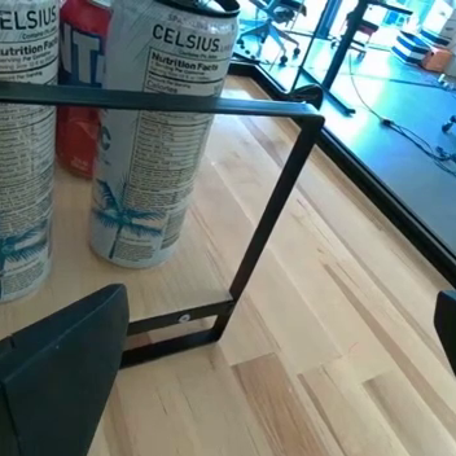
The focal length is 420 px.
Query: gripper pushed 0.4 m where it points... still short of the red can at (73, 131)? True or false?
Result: False
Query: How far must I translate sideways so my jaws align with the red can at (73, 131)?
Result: It comes to 13.8 cm left.
